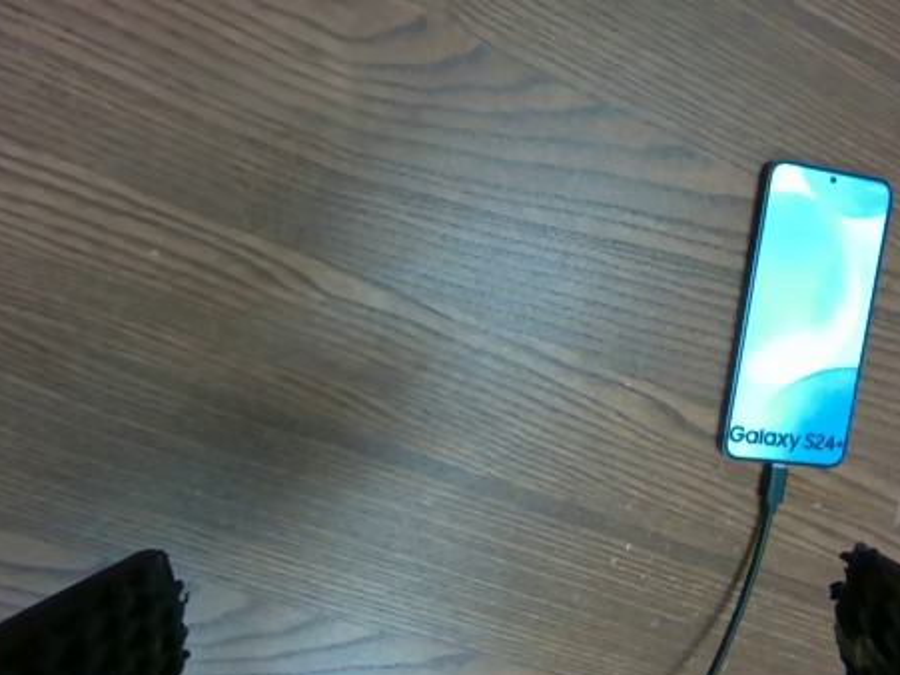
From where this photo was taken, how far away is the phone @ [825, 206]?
I'd say 337 mm.

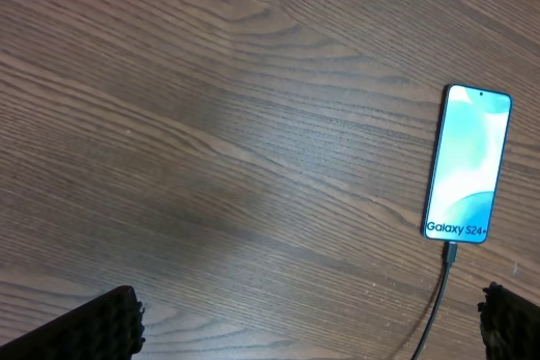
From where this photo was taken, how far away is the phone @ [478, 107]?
I'd say 337 mm.

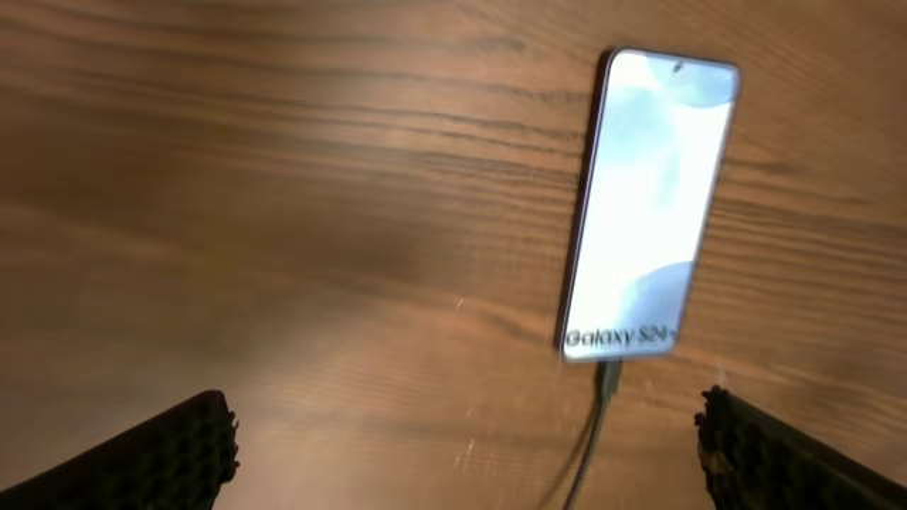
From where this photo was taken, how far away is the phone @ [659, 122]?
I'd say 220 mm.

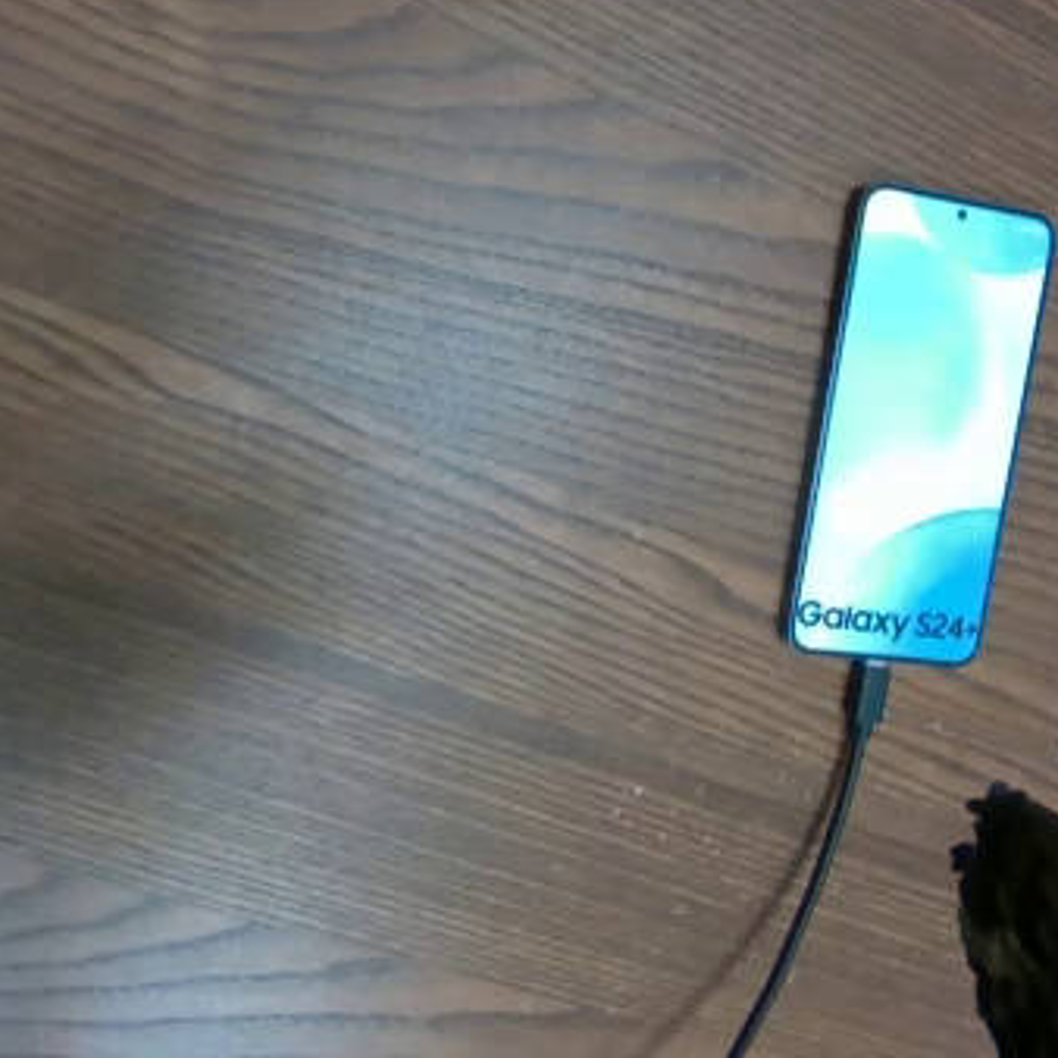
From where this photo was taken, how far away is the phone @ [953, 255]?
I'd say 337 mm.

